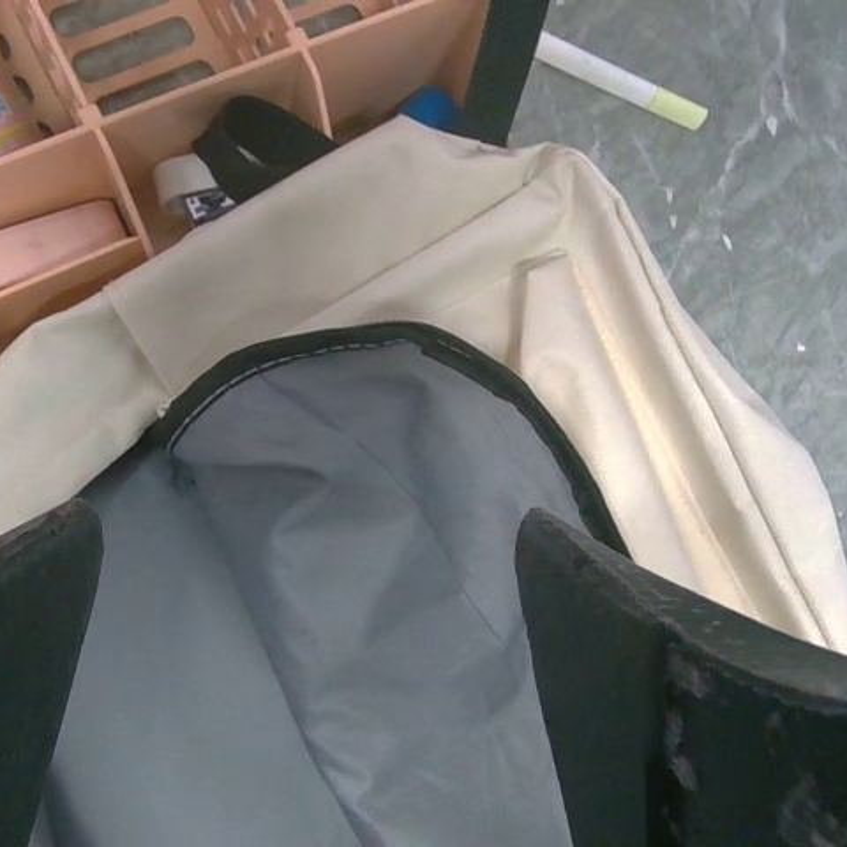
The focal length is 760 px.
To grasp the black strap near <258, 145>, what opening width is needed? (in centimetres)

About 3.8 centimetres.

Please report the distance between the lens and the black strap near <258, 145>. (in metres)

About 0.282 metres.

